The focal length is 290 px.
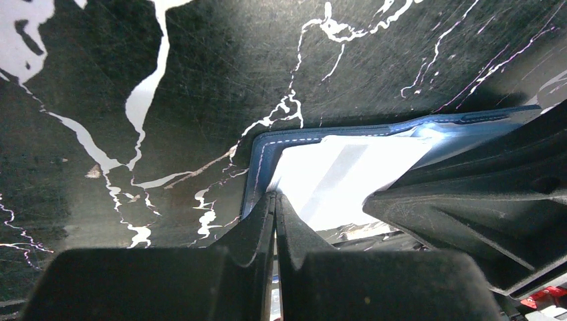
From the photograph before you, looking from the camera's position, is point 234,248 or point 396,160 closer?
point 234,248

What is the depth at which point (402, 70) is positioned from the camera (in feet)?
0.338

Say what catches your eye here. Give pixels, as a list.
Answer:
- pale blue clear sleeves (334, 180)

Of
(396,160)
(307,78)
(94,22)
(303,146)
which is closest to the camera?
(94,22)

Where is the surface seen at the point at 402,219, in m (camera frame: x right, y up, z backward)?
(0.071, -0.032, -0.165)

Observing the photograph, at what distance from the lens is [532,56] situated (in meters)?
0.121

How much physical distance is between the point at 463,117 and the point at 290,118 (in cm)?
8.9

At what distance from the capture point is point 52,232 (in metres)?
0.121

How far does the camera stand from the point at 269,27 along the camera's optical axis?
7.4cm

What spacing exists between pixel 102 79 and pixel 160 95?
0.014 meters

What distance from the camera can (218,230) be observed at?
0.568 ft

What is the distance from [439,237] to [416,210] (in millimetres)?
22

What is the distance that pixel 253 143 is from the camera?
112 millimetres

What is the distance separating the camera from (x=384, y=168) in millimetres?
147

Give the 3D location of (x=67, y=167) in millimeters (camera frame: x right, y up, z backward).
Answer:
(-69, -1, -93)

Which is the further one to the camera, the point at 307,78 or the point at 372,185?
the point at 372,185

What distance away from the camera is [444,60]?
10.6 cm
